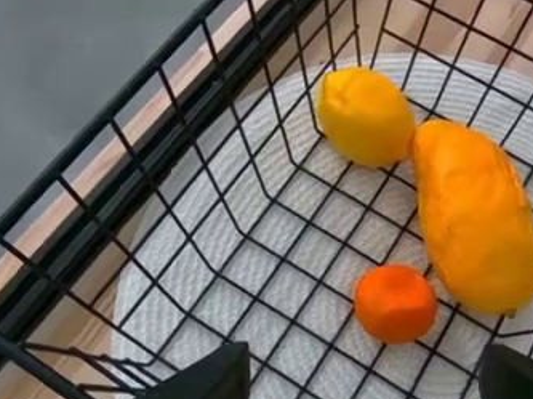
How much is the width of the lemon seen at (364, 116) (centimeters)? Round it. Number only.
6
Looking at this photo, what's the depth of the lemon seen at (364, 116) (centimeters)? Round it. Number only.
30
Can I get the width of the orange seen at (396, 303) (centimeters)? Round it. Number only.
4
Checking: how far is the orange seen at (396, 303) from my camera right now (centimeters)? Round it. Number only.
26
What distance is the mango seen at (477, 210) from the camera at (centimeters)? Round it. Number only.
26
